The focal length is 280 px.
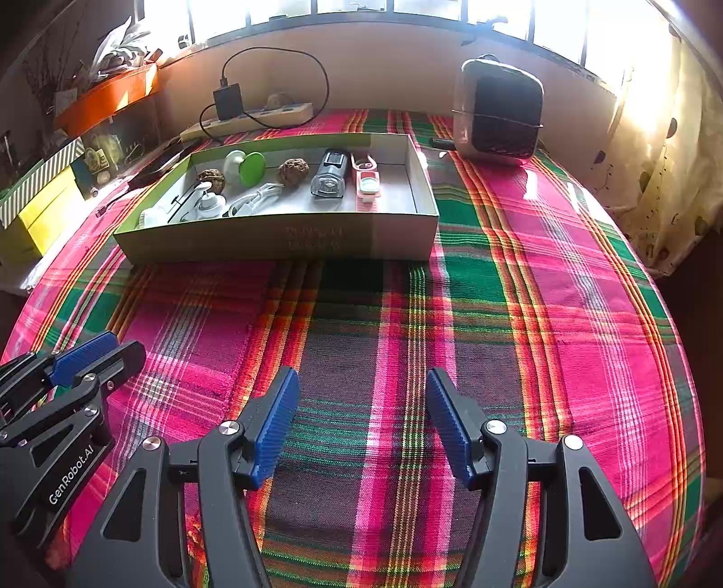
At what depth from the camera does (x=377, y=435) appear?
109mm

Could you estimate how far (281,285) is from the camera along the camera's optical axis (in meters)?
0.161

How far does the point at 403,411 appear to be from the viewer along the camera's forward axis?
11.6cm

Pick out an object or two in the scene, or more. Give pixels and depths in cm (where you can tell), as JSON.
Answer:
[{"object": "curtain", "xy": [655, 158]}, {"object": "shallow green cardboard box", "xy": [280, 238], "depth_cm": 15.9}, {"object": "small heater", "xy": [497, 118], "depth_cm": 23.3}]

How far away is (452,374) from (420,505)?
0.208 ft

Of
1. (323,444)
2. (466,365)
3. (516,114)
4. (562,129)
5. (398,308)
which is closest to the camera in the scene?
(323,444)

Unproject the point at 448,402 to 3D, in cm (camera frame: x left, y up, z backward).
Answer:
(-3.0, -3.4, -8.6)

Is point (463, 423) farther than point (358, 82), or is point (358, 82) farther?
point (358, 82)

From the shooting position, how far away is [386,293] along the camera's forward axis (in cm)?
15.6

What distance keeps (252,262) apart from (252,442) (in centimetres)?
13.1

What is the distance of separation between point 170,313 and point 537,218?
0.307 metres

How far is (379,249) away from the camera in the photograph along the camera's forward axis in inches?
6.53

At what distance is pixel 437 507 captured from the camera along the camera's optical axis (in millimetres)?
87

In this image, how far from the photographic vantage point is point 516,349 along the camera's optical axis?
0.132m

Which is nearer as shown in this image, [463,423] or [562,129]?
[463,423]

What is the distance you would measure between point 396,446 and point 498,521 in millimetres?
69

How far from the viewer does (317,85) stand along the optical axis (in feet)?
1.367

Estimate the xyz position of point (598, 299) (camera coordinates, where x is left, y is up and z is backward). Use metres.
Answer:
(-0.181, 0.003, -0.153)
